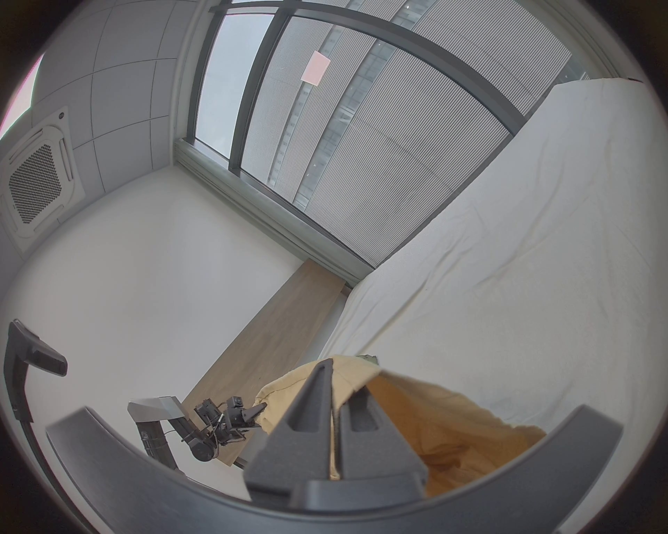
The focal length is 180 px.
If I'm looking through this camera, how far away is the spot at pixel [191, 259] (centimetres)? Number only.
113.1
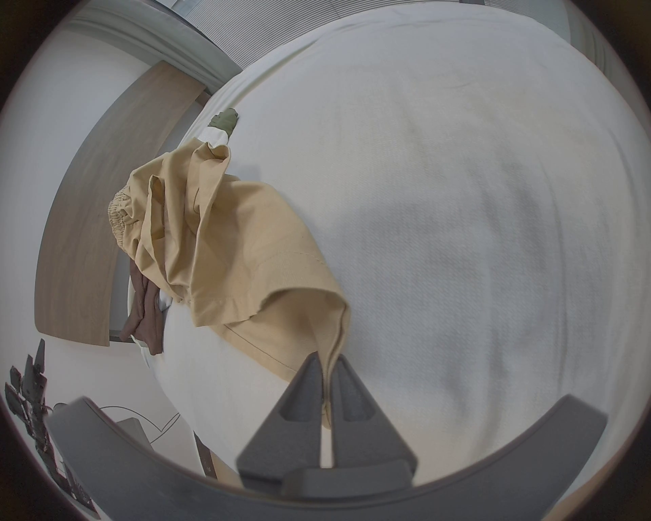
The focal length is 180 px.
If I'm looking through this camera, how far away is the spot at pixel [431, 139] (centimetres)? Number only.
10.1
